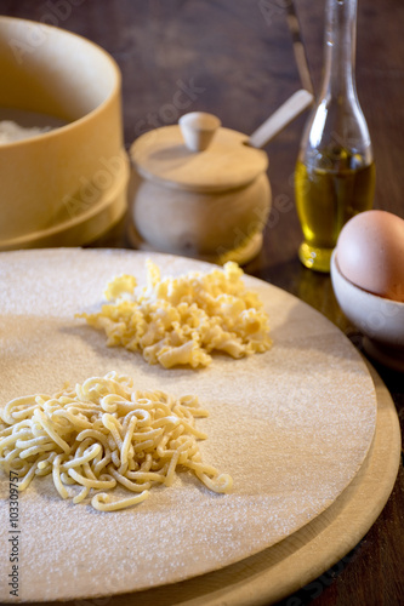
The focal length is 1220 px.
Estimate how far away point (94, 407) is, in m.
0.575
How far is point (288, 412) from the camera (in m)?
0.597
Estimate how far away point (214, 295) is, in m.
0.646
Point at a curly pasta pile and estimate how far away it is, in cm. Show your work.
Position in the image: (185, 316)
Edge pixels: (78, 314), (267, 319)
Size in the image = √((267 − 78)² + (319 − 314)²) = 189 px
Physical size ≈ 9.9 cm
Distance = focal length × physical size / size in the image = 1220 × 9.9 / 189 = 63.9 cm
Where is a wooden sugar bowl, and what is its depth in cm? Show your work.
Position in the image: (199, 192)
Edge pixels: (154, 130), (249, 259)
Size in the image = √((249 − 154)² + (259 − 130)²) = 160 px
Physical size ≈ 9.3 cm
Distance = focal length × physical size / size in the image = 1220 × 9.3 / 160 = 70.9 cm
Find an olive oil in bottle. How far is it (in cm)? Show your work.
Position in the image: (330, 201)
Edge pixels: (306, 266), (348, 152)
Size in the image = √((348 − 306)² + (266 − 152)²) = 121 px
Physical size ≈ 7.0 cm
Distance = focal length × physical size / size in the image = 1220 × 7.0 / 121 = 70.6 cm
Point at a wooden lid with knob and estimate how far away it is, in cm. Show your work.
Position in the image: (198, 155)
Edge pixels: (130, 150), (267, 161)
Size in the image = √((267 − 130)² + (161 − 150)²) = 137 px
Physical size ≈ 8.0 cm
Distance = focal length × physical size / size in the image = 1220 × 8.0 / 137 = 71.2 cm
